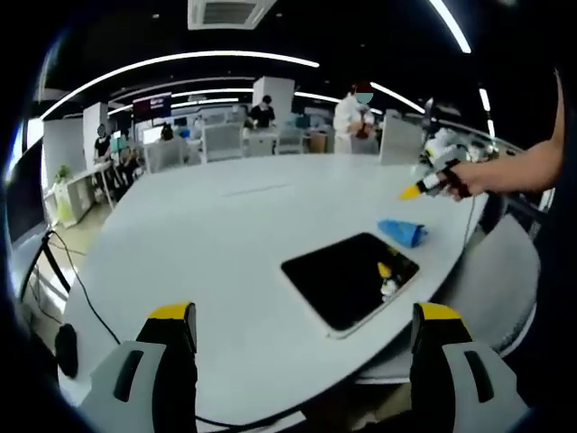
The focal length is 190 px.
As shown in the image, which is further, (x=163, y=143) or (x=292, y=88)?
(x=292, y=88)

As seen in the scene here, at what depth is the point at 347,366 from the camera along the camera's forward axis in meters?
0.172

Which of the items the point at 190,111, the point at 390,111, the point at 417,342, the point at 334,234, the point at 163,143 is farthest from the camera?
the point at 390,111

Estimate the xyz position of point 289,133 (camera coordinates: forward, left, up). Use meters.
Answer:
(3.156, 0.156, 1.557)

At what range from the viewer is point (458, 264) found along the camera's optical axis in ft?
1.087

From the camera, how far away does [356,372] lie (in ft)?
0.541

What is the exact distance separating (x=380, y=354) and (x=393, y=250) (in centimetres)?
23.8

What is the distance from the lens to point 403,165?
1.390m

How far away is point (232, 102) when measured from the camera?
14.991ft

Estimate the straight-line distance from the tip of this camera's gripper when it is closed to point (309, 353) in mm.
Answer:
128

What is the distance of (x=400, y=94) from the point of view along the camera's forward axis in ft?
13.779

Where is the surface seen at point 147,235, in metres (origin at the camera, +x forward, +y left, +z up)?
(0.372, 0.383, -0.039)

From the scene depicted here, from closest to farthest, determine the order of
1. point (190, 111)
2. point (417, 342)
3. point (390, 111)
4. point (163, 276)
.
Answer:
point (417, 342) → point (163, 276) → point (190, 111) → point (390, 111)

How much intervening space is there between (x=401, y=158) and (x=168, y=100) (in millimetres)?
3023

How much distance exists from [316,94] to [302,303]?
5.844 m

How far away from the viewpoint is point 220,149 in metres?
1.876

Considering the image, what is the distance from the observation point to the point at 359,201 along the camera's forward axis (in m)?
0.617

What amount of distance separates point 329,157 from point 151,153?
5.961 ft

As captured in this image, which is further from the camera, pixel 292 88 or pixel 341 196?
pixel 292 88

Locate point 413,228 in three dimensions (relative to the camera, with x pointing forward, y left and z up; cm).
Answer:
(38.4, -26.5, -1.9)

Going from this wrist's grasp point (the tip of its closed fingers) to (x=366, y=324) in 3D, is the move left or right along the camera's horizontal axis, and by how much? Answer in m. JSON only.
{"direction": "right", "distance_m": 0.097}

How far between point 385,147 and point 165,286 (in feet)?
4.616

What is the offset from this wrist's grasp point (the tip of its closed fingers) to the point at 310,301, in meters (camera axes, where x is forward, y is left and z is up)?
(0.135, -0.020, -0.067)

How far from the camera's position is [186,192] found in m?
0.631

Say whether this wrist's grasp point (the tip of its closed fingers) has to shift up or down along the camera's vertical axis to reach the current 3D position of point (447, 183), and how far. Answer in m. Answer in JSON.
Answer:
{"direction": "up", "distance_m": 0.131}

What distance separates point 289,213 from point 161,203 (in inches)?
17.94
